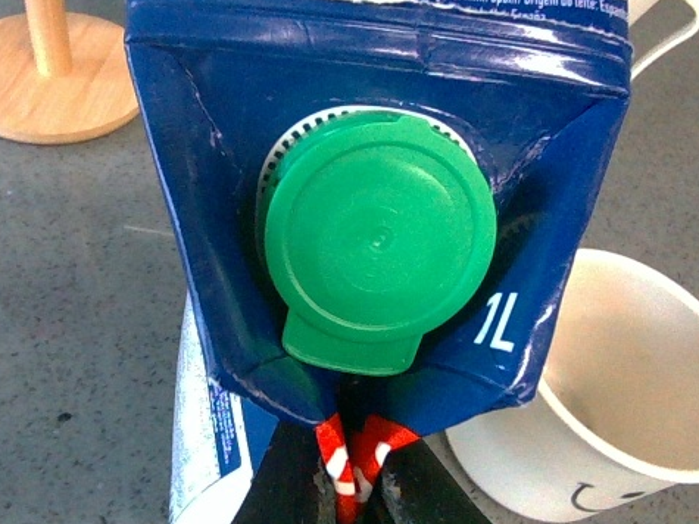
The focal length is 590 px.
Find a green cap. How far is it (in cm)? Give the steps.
Pixel: (375, 214)
Edge pixels: (354, 115), (408, 367)
Apparent span = sqrt((408 - 354)**2 + (367 - 115)**2) = 258 px
True span ~ 3.5 cm
Depth = focal length * true span / apparent span = 590 * 3.5 / 258 = 8.0 cm
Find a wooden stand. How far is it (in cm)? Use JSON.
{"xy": [38, 77], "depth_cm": 37.1}
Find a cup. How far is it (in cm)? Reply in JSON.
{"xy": [633, 412], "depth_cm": 26.0}
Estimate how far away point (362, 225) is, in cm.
7.4
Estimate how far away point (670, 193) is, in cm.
42.3
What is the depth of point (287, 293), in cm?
7.6
